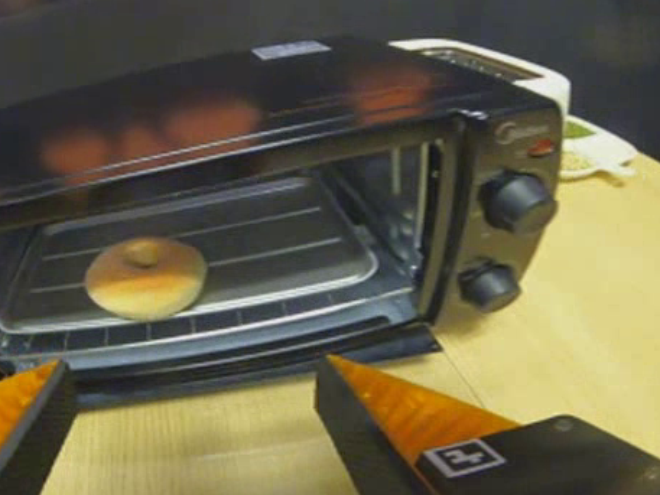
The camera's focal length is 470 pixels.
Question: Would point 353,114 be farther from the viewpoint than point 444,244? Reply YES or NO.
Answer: NO

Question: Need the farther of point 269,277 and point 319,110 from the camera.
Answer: point 269,277

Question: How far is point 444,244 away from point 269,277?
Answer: 11.7 cm

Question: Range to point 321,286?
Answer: 30.2 cm

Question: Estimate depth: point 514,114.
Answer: 21.1 cm

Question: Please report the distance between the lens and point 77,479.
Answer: 24.4 cm

